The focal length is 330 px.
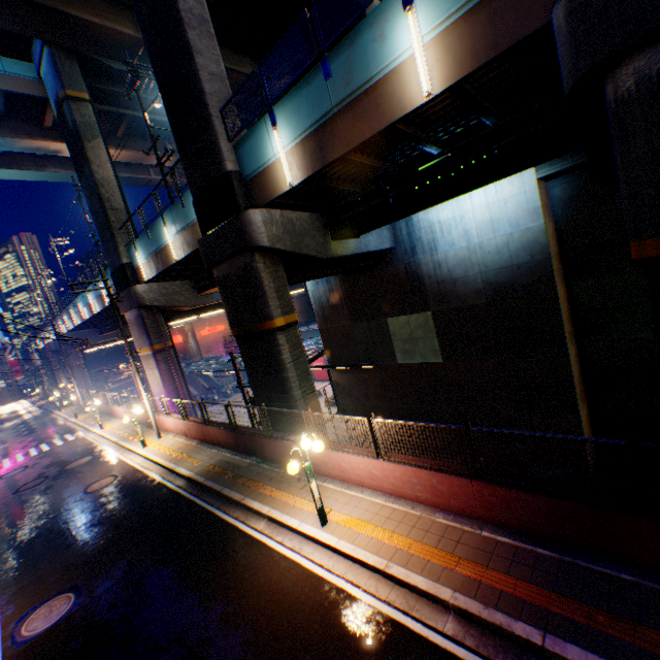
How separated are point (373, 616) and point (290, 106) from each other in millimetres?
13119

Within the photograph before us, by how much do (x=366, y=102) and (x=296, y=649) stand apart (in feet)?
39.7

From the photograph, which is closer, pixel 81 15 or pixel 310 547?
pixel 310 547

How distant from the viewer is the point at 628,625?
4.68 m

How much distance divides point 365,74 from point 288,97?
2.94 m

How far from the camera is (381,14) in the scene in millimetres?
7898

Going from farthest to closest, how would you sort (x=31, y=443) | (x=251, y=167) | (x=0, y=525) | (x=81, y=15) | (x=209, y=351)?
(x=209, y=351) → (x=31, y=443) → (x=81, y=15) → (x=0, y=525) → (x=251, y=167)

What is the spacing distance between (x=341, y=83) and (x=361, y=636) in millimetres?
12494

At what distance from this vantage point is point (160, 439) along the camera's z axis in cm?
1870

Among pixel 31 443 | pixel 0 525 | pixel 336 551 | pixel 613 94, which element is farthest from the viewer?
pixel 31 443

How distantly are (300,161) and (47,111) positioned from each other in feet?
91.5

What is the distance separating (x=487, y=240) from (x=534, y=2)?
10.5 meters

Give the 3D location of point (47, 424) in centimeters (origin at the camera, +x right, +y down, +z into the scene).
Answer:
(-2962, 991, 3466)

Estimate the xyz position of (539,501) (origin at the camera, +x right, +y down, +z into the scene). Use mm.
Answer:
(3930, 3215, 6180)

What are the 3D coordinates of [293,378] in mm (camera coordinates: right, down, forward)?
(-1496, 2002, 13484)

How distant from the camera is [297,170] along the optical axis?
10.9 meters

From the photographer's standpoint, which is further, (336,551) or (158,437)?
(158,437)

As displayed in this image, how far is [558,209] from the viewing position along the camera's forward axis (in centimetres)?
1548

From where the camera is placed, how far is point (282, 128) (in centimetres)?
1081

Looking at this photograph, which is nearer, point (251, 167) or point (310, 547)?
point (310, 547)

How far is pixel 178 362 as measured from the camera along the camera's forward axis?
80.6 feet

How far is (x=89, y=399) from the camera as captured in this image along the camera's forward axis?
35.7 metres

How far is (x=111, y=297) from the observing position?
17953 millimetres
